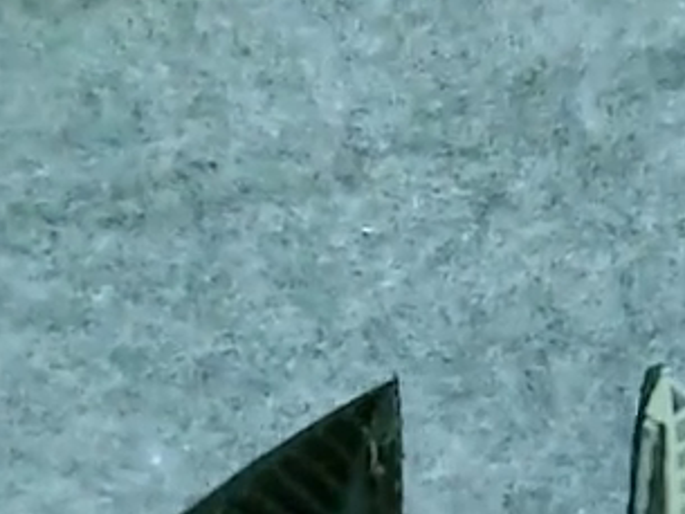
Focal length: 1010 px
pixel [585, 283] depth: 0.136 m
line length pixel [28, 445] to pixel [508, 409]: 0.066 m
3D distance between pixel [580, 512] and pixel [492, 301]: 0.033 m
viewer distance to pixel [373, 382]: 0.139 m
